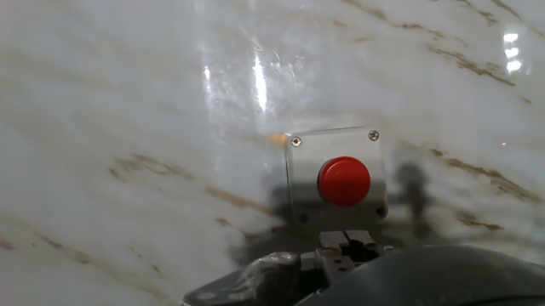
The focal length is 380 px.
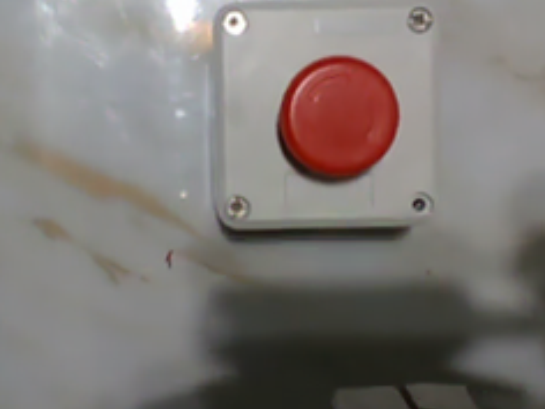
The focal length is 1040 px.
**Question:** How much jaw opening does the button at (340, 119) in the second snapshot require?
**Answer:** Roughly 1.3in

